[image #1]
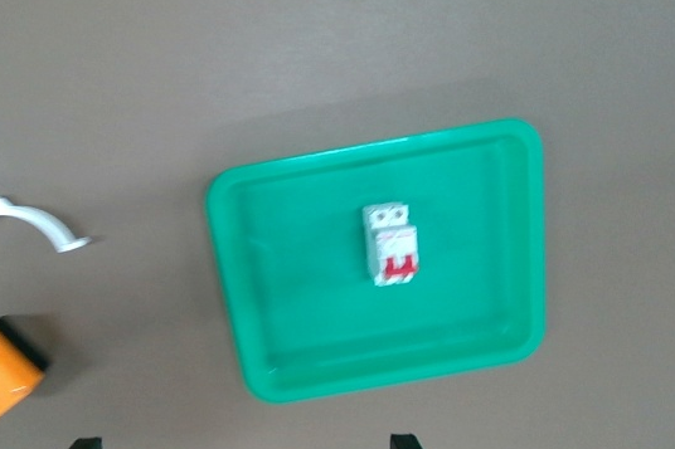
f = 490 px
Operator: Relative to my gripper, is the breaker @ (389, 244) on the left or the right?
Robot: Right.
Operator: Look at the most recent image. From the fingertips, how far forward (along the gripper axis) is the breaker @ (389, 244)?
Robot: Around 0.296 meters.
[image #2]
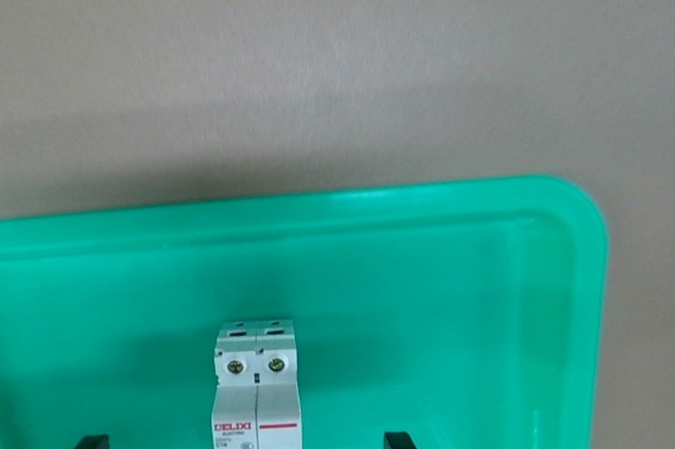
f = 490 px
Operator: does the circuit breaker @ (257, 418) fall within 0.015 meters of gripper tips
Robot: No.
